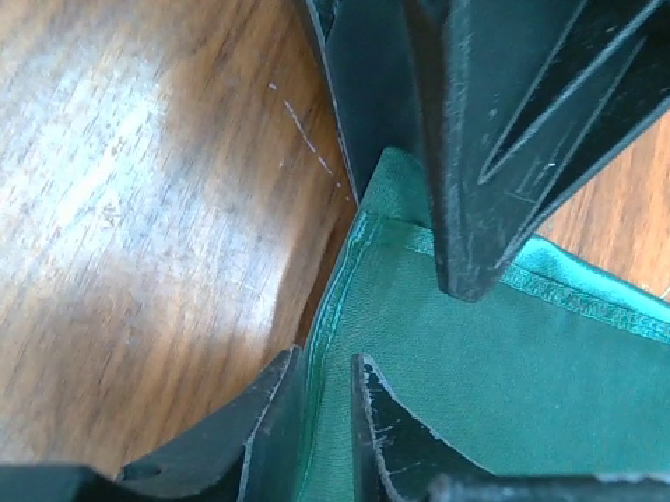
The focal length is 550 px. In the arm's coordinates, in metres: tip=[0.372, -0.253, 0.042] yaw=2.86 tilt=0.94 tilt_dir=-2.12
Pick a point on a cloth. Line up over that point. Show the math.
Cloth: pixel (572, 372)
Going straight down, the gripper lands at: (299, 356)
Gap right in the image ≈ 0.113 m
Gap up in the image ≈ -0.010 m
Image right, in the arm's axes = (cos(yaw), sin(yaw)) = (cos(2.86), sin(2.86)) = (-0.961, 0.278)
Image up, in the arm's axes = (-sin(yaw), cos(yaw)) = (-0.278, -0.961)
Move = gap right × image right + gap up × image up = 0.113 × (-0.961, 0.278) + (-0.010) × (-0.278, -0.961) = (-0.106, 0.041) m
Goal = tip + move = (0.372, -0.253) + (-0.106, 0.041) = (0.266, -0.212) m
Length of the move = √((-0.106)² + 0.041²) = 0.114 m
Already lined up (within 0.02 m)? 0.114 ≥ 0.02, so no
